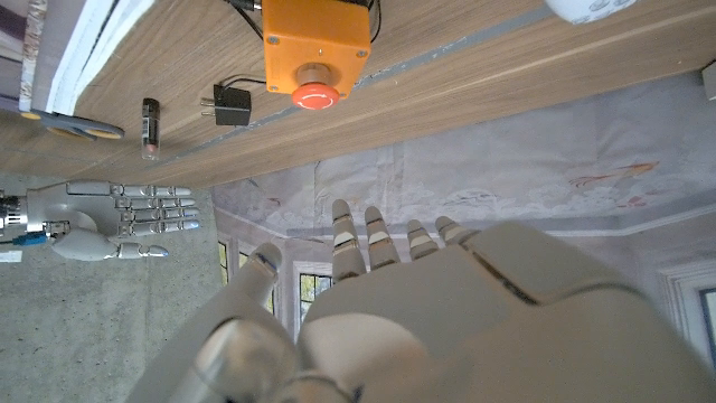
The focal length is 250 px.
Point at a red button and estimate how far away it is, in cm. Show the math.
Pixel: (314, 95)
Edge pixels: (292, 96), (338, 96)
Size in the image = 338 - 292 = 46 px
Real size ~ 3.6 cm
Depth = focal length * real size / size in the image = 250 * 3.6 / 46 = 19.6 cm
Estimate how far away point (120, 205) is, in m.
0.401
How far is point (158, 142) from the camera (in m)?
0.347
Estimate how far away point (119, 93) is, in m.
0.325
